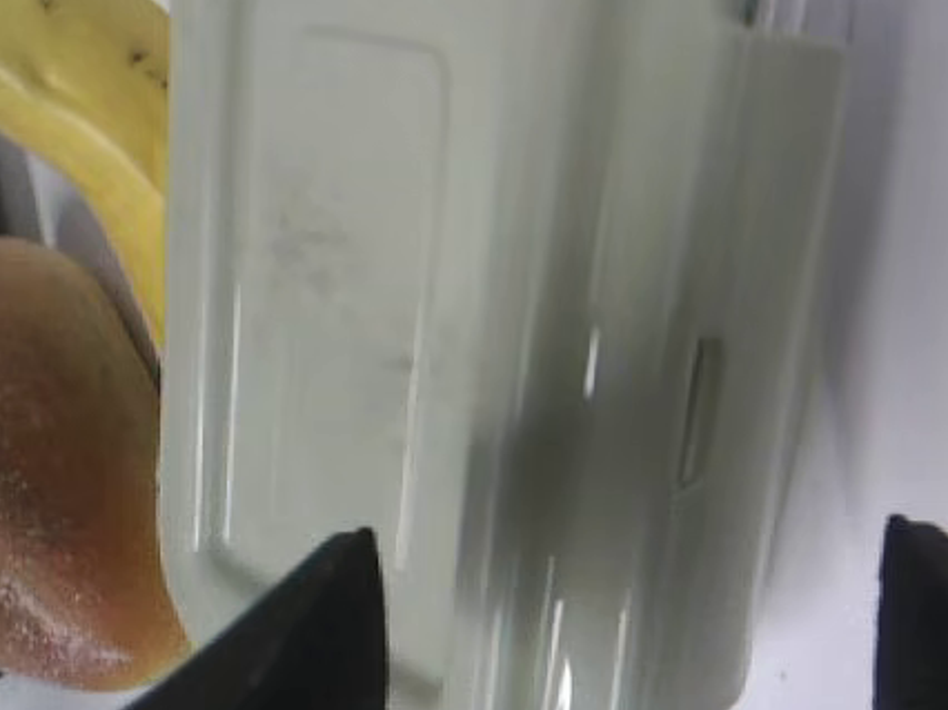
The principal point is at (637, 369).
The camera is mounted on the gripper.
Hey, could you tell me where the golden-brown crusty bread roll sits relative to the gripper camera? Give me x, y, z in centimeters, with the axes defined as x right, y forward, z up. (-13.0, 24.1, -4.4)
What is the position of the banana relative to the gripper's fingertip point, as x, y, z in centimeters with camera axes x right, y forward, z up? (-10.7, 7.9, 8.5)
